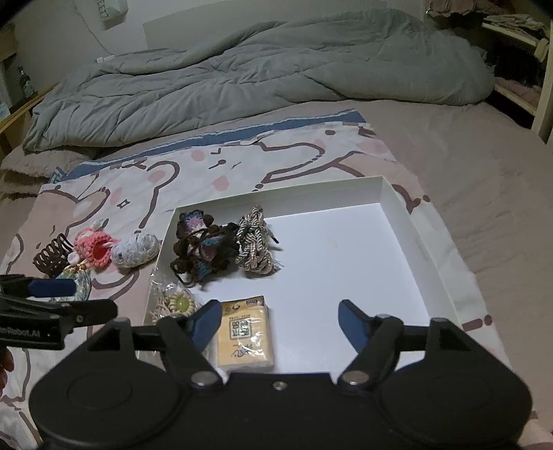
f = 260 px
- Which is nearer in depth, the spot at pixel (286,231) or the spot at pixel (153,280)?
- the spot at pixel (153,280)
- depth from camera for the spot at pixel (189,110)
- about 66.0 cm
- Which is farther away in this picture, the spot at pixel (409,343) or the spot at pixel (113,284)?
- the spot at pixel (113,284)
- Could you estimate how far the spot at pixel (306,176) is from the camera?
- about 43.6 cm
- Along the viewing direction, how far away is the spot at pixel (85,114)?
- about 57.5 cm
